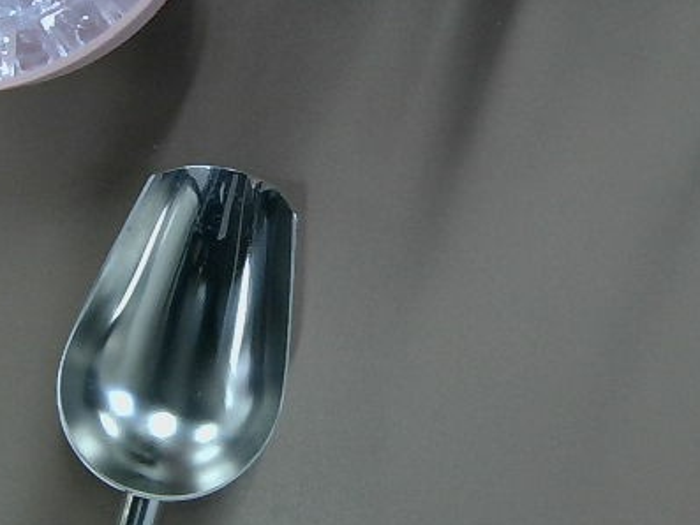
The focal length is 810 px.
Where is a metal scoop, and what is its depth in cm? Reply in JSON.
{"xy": [175, 354], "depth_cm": 36.5}
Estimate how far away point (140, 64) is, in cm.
39.1
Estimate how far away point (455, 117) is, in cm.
38.7
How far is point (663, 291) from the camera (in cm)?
38.5
